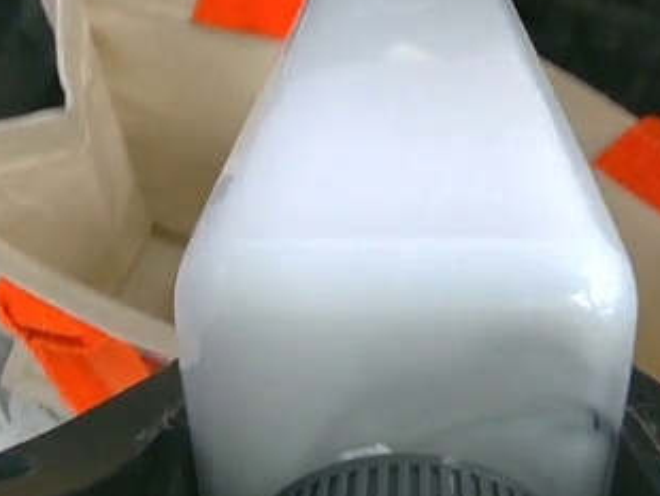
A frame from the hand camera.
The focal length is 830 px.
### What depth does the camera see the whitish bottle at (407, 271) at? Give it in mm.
Maybe 75 mm.

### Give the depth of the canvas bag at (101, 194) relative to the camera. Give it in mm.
Around 370 mm.

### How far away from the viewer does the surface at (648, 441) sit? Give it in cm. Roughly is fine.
8 cm.

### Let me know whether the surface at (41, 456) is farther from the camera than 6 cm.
Yes

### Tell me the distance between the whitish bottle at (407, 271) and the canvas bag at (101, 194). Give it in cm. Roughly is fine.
Estimated: 31 cm.

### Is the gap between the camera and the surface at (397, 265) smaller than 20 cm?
Yes

